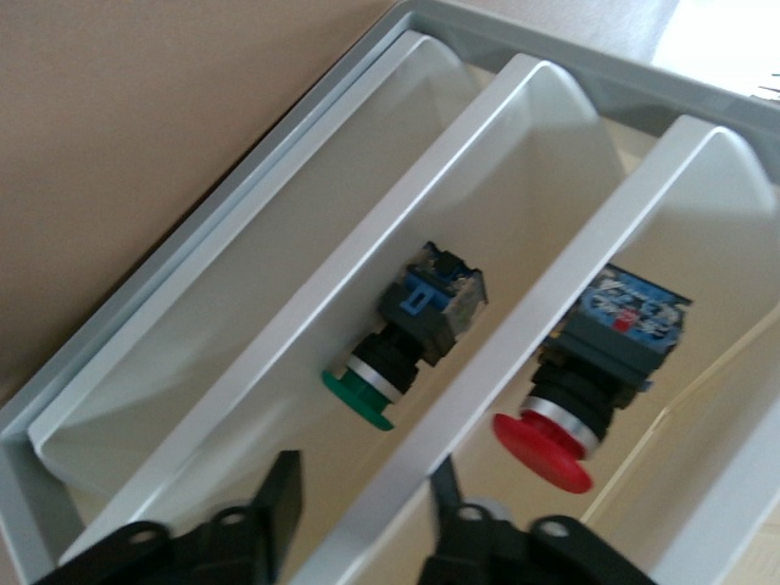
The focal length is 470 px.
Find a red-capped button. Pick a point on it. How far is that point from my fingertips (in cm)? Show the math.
Where the fingertips would meet: at (364, 476), depth ≈ 16.4 cm
Red-capped button: at (531, 438), depth ≈ 15.9 cm
Ahead = object depth - fingertip depth = 15.9 - 16.4 = -0.5 cm
Right of the fingertips ≈ 5.7 cm
Down from the fingertips ≈ -1.5 cm
Total distance = √(ahead² + right² + down²) = √((-0.5)² + 5.7² + (-1.5)²) = 5.9 cm
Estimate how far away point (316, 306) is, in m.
0.164
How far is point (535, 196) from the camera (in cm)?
24.0
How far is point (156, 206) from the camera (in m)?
0.202
